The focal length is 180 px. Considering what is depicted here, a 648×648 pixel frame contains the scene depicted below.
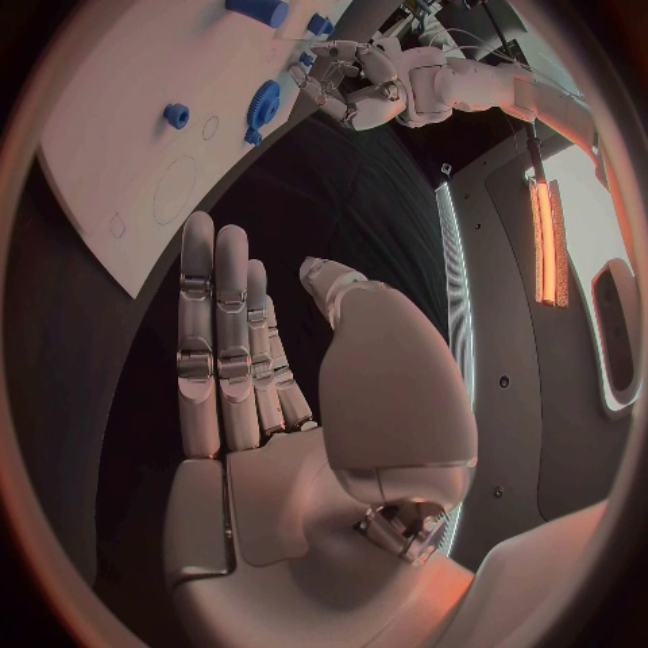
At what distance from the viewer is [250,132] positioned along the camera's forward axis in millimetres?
195

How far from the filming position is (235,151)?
20.6 cm

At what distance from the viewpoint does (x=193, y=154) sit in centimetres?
13.3

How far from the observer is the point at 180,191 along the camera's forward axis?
0.145m

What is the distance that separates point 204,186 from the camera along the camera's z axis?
185 mm
